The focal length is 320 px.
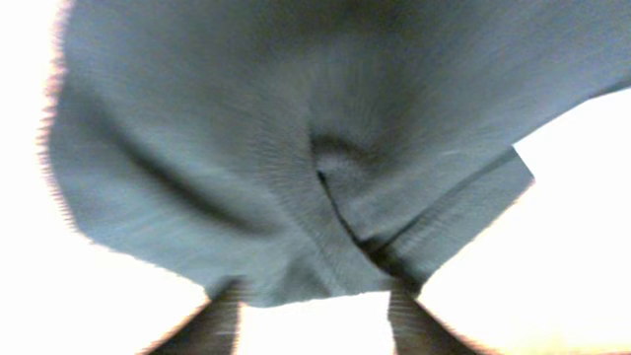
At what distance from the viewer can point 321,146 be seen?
0.125m

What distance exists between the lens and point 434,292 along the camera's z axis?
201 mm

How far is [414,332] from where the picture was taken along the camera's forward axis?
0.247 ft

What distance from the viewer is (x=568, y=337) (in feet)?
0.737

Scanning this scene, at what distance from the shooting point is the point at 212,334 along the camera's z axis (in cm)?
7.6

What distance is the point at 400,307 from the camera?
86mm

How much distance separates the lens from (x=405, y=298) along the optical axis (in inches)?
3.25
